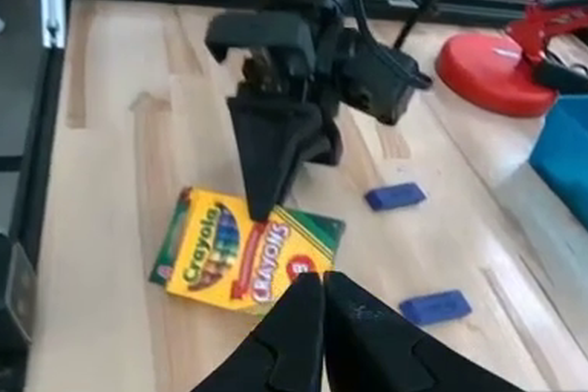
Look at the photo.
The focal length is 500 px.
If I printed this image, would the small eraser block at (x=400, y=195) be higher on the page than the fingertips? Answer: yes
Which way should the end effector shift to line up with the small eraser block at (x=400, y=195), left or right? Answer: right
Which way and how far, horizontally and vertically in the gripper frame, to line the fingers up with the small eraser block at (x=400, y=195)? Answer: right by 3.5 in and down by 3.0 in
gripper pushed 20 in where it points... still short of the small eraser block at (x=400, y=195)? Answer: no
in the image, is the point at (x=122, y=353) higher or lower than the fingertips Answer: lower
